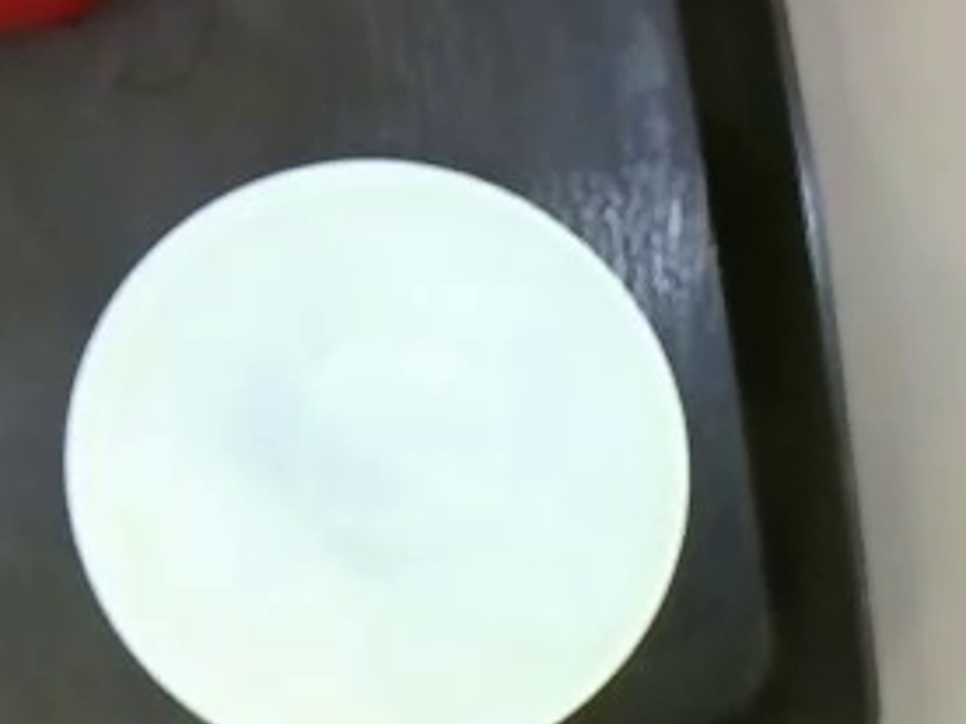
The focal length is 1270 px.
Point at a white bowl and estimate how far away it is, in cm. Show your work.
Position in the image: (383, 456)
Opposite edges: (68, 468), (687, 468)
Size in pixels = 687 - 68 = 619 px
True size ~ 11.3 cm
Depth = focal length * true size / size in pixels = 1270 * 11.3 / 619 = 23.2 cm
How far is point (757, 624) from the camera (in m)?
0.287
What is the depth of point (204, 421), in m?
0.224
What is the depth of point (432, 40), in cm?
25.6
